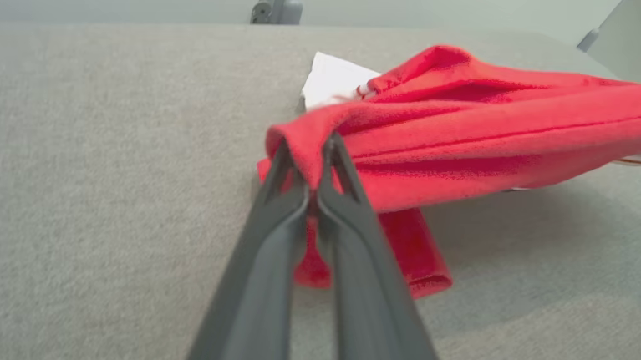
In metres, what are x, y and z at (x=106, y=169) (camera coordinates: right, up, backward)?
(-0.128, 0.006, -0.240)

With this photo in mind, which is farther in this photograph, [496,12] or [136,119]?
[496,12]

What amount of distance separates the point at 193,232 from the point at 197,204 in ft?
0.06

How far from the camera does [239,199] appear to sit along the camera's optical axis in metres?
0.26

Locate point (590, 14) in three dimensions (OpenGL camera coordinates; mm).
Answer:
(568, 346, -844)

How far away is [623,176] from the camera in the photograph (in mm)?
414

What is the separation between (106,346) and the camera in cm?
19.2

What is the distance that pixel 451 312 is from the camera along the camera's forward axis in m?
0.26

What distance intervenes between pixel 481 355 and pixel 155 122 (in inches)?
9.72

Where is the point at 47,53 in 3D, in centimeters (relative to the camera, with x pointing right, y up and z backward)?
(-20.5, 9.3, -28.4)

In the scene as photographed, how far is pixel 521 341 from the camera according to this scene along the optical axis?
26.7 centimetres

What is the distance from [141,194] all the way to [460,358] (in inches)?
8.00

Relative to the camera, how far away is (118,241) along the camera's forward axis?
0.22m

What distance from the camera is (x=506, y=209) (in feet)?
1.09

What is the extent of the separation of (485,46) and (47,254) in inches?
19.93

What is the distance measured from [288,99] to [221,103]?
0.06 metres

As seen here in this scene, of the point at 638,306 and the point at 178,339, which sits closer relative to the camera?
the point at 178,339

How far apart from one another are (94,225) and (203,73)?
14.9cm

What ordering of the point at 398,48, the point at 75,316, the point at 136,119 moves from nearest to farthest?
the point at 75,316
the point at 136,119
the point at 398,48

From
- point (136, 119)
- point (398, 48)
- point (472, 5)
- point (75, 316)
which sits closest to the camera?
point (75, 316)

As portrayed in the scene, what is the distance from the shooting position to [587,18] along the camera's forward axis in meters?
0.85

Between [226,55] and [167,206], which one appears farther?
[226,55]

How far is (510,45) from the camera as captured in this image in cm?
53.5
